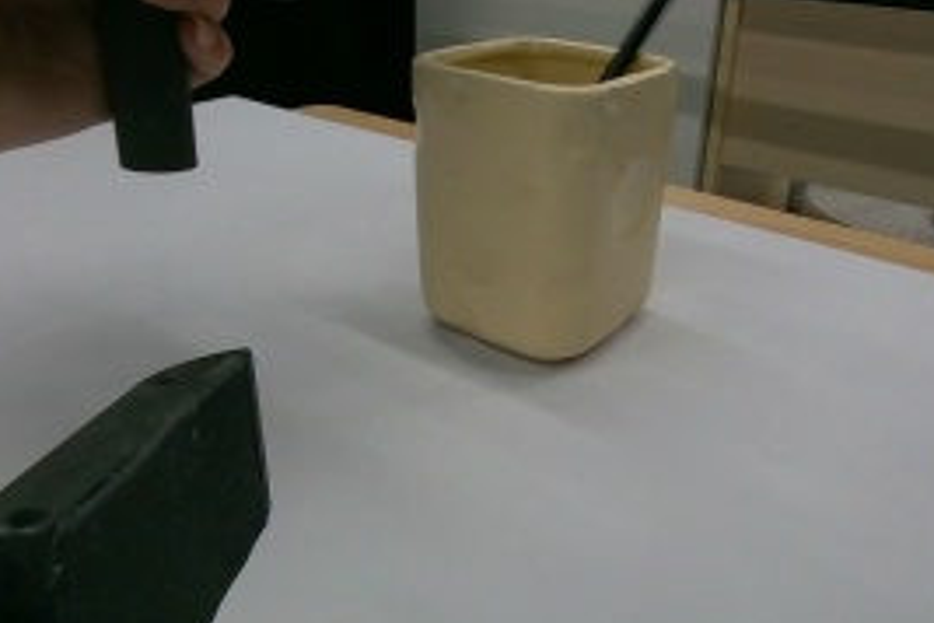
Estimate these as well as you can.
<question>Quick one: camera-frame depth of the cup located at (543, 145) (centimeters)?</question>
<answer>I'd say 25.4 centimeters.</answer>
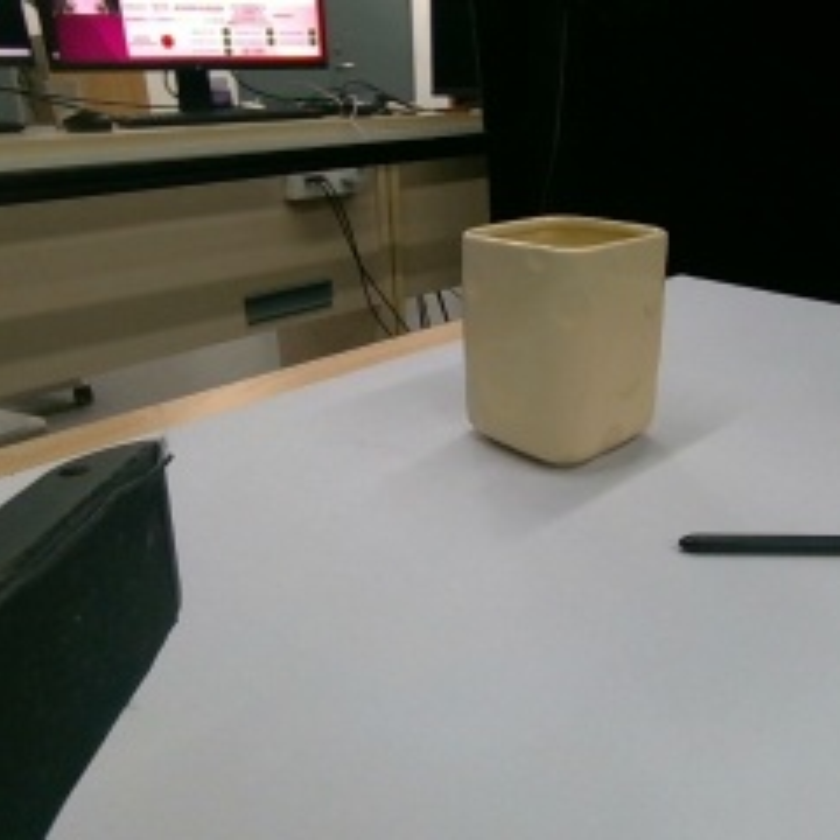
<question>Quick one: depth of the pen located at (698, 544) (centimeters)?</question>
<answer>I'd say 30.7 centimeters.</answer>
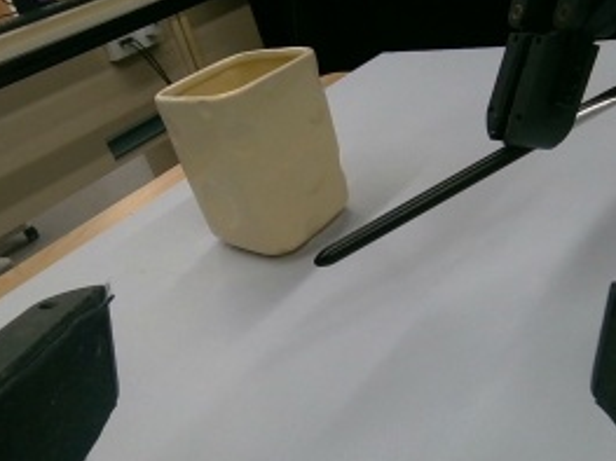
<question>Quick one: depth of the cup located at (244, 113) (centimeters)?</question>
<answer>I'd say 27.0 centimeters.</answer>
